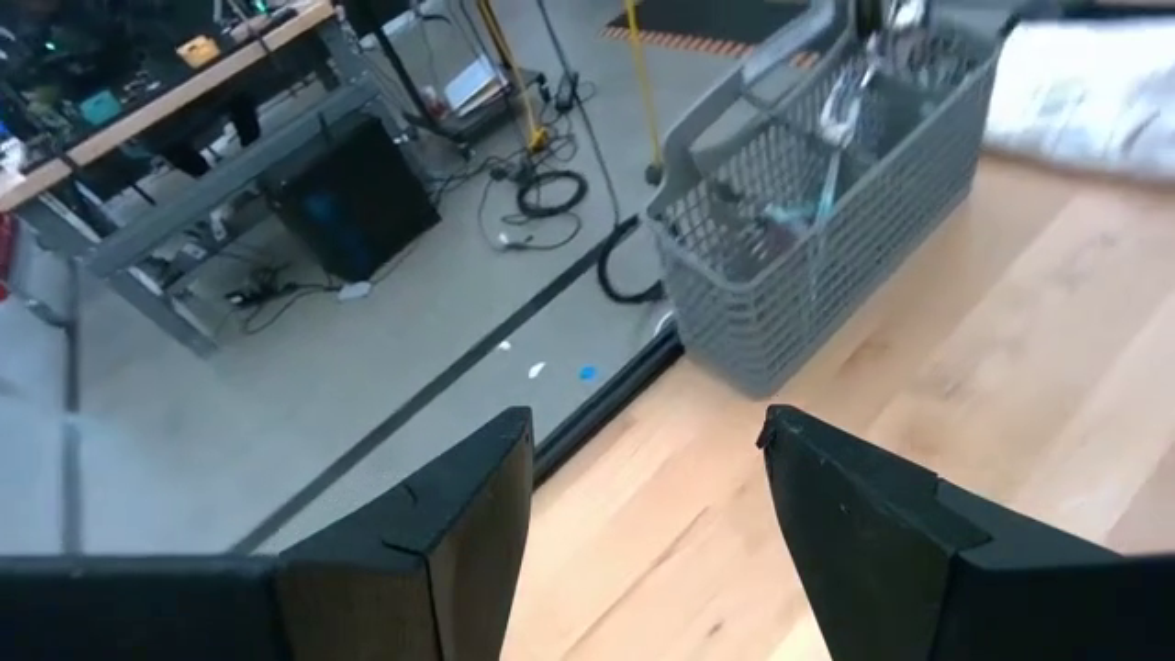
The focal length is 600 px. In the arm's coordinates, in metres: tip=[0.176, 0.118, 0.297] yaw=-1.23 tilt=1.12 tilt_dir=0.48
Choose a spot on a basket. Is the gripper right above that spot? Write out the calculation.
Basket: at (768, 276)
Going straight down, the gripper lands: below the picture
Offset right in the picture ≈ 0.054 m
Offset up in the picture ≈ 0.227 m
Picture right, in the arm's axes = (cos(yaw), sin(yaw)) = (cos(-1.23), sin(-1.23)) = (0.334, -0.942)
Picture up, in the arm's axes = (-sin(yaw), cos(yaw)) = (0.942, 0.334)
Move = offset right × picture right + offset up × picture up = 0.054 × (0.334, -0.942) + 0.227 × (0.942, 0.334) = (0.232, 0.025) m
New position = tip + move = (0.176, 0.118) + (0.232, 0.025) = (0.408, 0.143) m
Distance to move = √(0.232² + 0.025²) = 0.233 m
Lined up (within 0.02 m)? 0.233 ≥ 0.02, so no
